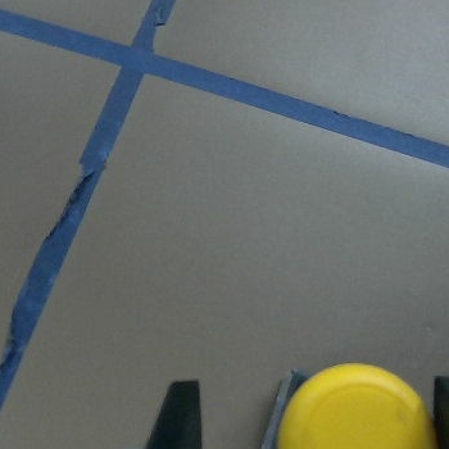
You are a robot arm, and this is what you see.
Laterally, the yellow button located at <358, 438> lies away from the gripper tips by 0.3 in to the right.
